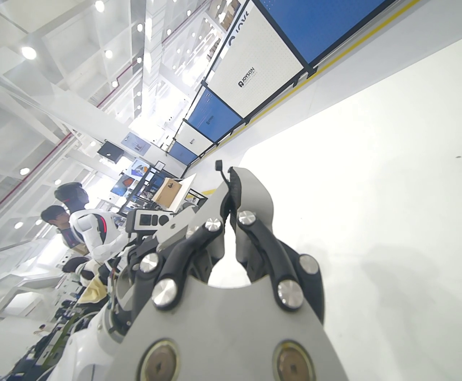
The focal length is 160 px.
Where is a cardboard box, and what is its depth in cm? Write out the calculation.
Pixel: (169, 189)
Edge pixels: (159, 204), (173, 180)
Apparent span = √((173 − 159)² + (204 − 180)²) = 28 px
Actual span ≈ 29.9 cm
Depth = focal length × actual span ÷ apparent span = 160 × 29.9 ÷ 28 = 170.9 cm
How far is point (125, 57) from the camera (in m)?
4.045
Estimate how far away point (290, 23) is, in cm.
173.3
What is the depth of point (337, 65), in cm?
177.3
